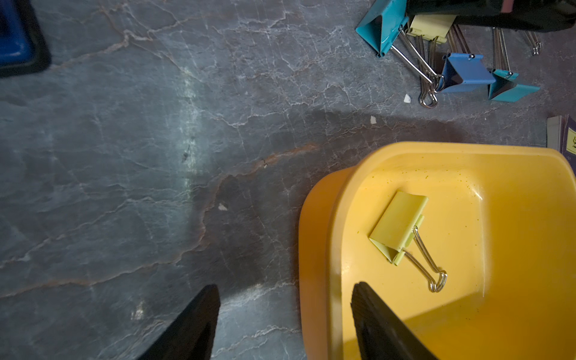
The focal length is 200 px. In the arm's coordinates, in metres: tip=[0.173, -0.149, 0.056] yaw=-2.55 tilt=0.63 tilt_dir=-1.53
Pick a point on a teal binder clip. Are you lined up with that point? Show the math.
Teal binder clip: at (507, 90)
Going straight down, the gripper lands at: (261, 259)
Error right in the picture ≈ 0.282 m
Error up in the picture ≈ 0.149 m
Picture right, in the arm's axes = (cos(yaw), sin(yaw)) = (cos(-2.55), sin(-2.55)) = (-0.830, -0.558)
Picture up, in the arm's axes = (-sin(yaw), cos(yaw)) = (0.558, -0.830)
Move = error right × picture right + error up × picture up = 0.282 × (-0.830, -0.558) + 0.149 × (0.558, -0.830) = (-0.151, -0.281) m
Goal = tip + move = (0.173, -0.149) + (-0.151, -0.281) = (0.022, -0.430) m
Distance to move = √((-0.151)² + (-0.281)²) = 0.319 m
Lined up (within 0.02 m)? 0.319 ≥ 0.02, so no
